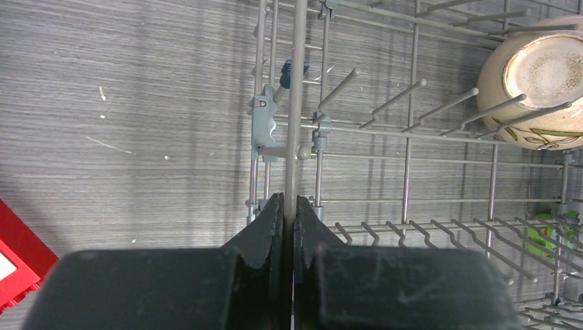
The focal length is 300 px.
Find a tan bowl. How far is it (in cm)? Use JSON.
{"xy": [533, 67], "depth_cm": 22.6}
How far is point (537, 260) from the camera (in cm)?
36.9
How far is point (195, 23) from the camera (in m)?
0.243
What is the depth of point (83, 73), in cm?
22.2
